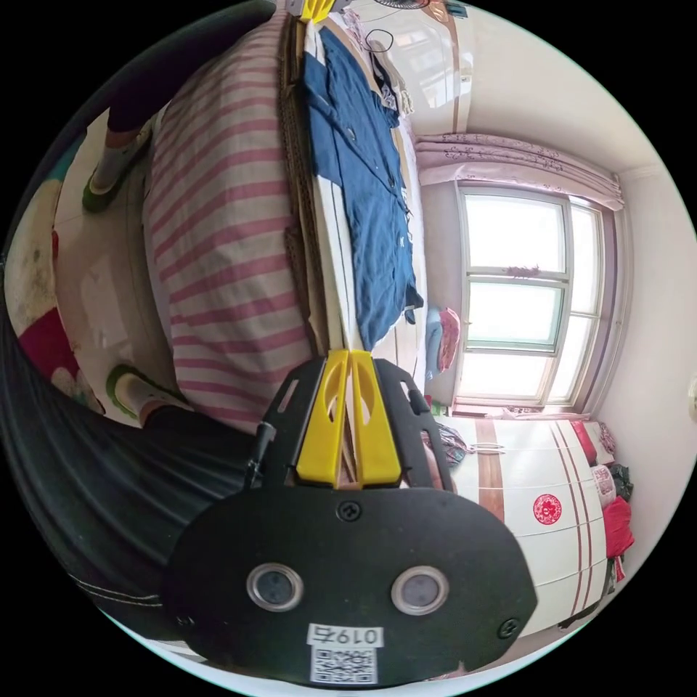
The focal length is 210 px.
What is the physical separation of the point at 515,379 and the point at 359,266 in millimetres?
5335

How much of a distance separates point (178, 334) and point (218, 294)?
31.3 centimetres

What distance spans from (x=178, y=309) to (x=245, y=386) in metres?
0.276

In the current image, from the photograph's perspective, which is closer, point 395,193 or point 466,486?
point 395,193

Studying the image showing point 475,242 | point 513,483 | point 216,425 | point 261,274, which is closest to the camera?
point 261,274

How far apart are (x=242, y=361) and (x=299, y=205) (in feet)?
0.988

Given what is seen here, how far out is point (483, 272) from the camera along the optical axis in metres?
3.455

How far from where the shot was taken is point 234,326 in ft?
1.090

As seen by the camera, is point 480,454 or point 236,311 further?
point 480,454

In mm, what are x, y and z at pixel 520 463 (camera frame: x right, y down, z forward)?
(3197, 2022, 2770)

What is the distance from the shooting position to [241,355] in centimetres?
36.3

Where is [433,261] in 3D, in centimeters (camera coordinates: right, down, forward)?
(156.0, -183.7, 351.5)

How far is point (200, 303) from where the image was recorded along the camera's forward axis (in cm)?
34.0

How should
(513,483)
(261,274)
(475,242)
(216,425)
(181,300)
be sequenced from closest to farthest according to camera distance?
(261,274)
(181,300)
(216,425)
(513,483)
(475,242)

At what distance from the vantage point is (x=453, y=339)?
3540 mm

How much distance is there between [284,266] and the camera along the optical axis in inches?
12.00

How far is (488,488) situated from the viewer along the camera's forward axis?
258.4 centimetres

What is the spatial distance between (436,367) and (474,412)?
1884mm

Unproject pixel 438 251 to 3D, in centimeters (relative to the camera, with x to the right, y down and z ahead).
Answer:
(163.6, -199.0, 339.4)

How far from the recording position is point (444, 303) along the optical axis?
151.56 inches

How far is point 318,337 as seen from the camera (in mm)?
359

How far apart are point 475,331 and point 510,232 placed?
2227mm
